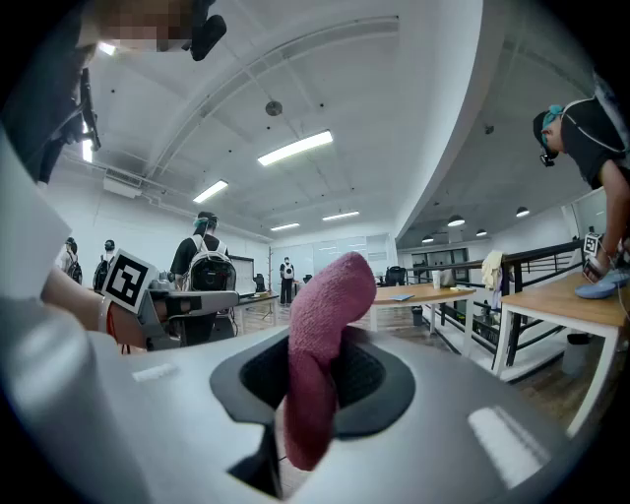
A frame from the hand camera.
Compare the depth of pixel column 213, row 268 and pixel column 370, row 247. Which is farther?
pixel column 370, row 247

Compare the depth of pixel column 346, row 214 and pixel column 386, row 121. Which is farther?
pixel column 346, row 214

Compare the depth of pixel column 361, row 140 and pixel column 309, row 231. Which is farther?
pixel column 309, row 231

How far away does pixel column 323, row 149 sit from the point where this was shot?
301cm

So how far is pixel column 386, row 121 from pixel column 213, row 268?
358cm

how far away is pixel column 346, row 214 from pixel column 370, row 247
189cm

